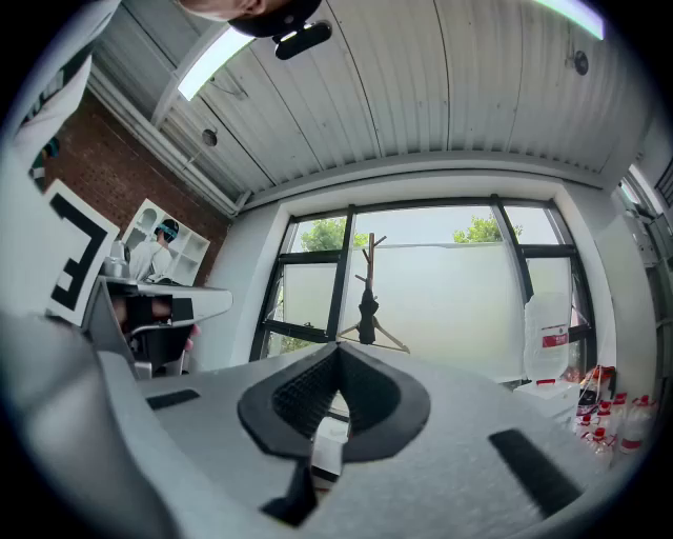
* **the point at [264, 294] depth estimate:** 1.79 meters
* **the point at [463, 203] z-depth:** 1.40 meters
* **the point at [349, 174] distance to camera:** 1.61 meters
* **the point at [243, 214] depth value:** 2.42 meters
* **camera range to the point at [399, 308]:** 1.30 meters
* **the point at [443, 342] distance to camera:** 1.05 meters
